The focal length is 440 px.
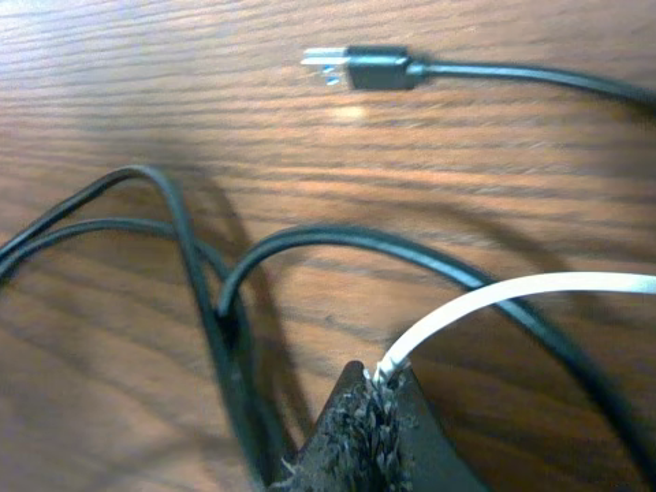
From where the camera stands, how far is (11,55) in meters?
0.253

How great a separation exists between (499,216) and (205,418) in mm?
94

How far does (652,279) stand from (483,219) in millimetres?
38

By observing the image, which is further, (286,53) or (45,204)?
(45,204)

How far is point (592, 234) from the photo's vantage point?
3.74 inches

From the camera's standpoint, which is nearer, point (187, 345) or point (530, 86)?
point (530, 86)

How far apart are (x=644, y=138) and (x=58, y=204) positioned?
20.3 cm

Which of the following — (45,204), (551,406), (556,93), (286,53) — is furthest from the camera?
(45,204)

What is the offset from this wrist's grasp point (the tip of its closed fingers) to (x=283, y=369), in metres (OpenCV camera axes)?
(-0.019, -0.002, 0.023)

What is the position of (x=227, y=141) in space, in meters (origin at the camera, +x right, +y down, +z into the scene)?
(-0.034, -0.036, 0.156)

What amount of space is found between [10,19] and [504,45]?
286mm

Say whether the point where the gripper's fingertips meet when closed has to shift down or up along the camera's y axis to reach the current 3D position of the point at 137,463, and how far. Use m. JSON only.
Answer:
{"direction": "down", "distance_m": 0.026}

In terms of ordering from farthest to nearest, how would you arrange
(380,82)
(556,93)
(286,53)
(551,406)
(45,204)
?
1. (45,204)
2. (286,53)
3. (380,82)
4. (556,93)
5. (551,406)

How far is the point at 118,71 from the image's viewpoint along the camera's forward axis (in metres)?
0.202

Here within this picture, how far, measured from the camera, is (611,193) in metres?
0.096

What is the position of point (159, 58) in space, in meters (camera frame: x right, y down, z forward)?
(-0.071, -0.079, 0.192)

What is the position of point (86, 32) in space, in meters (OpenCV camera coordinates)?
(-0.119, -0.106, 0.227)

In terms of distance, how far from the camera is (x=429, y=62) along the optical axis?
0.419ft

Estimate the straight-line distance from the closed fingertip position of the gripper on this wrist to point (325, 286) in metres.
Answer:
0.036

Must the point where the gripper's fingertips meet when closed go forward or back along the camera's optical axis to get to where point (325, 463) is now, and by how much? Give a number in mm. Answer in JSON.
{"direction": "back", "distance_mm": 33}

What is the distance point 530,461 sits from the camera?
0.086 m

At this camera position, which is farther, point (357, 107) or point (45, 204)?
point (45, 204)

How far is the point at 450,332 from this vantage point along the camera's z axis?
10.2 cm

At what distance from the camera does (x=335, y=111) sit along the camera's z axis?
0.459 ft

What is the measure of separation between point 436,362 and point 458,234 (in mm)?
32

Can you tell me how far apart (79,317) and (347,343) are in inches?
3.96

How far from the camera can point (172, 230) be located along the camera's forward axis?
0.151 m
